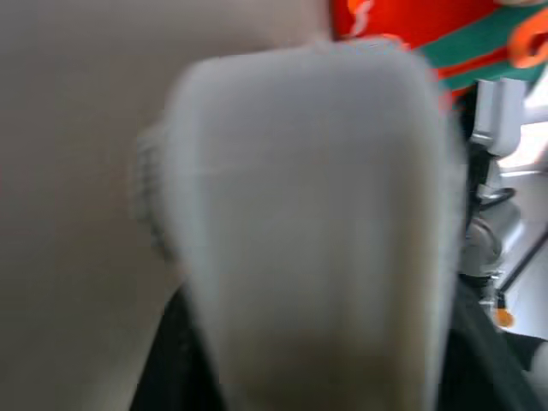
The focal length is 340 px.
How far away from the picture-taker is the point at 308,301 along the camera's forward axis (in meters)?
0.057

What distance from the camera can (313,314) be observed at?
5.7cm

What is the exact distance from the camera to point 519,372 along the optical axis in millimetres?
60

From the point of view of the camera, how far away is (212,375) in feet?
0.204

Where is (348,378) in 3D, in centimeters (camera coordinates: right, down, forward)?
(1.3, 3.1, 6.0)

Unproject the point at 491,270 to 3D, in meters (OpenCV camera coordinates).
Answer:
(0.209, 0.061, 0.320)

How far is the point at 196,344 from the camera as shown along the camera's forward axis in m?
0.061

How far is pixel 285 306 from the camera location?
5.7cm

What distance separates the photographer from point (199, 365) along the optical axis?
0.060 meters

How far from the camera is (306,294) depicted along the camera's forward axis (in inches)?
2.23

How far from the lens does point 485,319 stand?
6.5 cm

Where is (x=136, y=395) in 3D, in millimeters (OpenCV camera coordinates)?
(-23, 31, 55)
